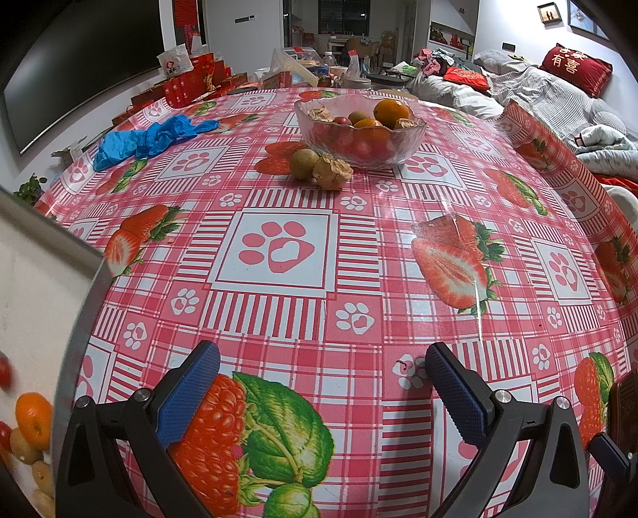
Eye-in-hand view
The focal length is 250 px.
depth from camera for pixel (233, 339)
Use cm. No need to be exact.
It's roughly 12 cm from the lens.
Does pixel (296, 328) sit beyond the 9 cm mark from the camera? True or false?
true
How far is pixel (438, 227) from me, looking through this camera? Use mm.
It's about 166 mm away.
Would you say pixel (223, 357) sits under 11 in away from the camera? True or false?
true
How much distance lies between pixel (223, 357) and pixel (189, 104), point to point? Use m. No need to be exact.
It's about 2.26 m.
